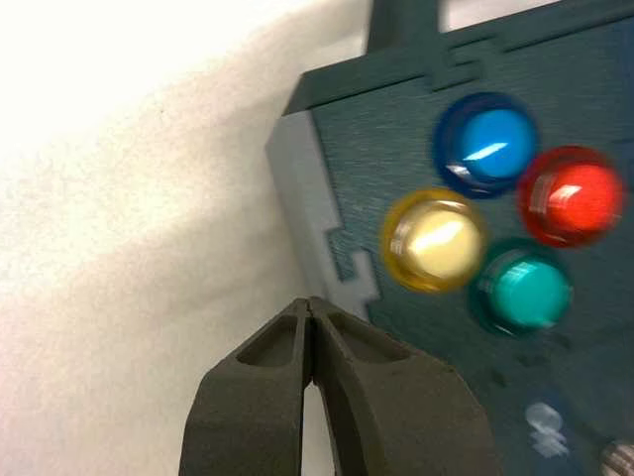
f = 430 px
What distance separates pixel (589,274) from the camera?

About 0.155 m.

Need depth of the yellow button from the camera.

About 0.139 m.

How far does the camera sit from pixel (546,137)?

About 0.148 m.

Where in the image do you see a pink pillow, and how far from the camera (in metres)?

Can't see any pink pillow.

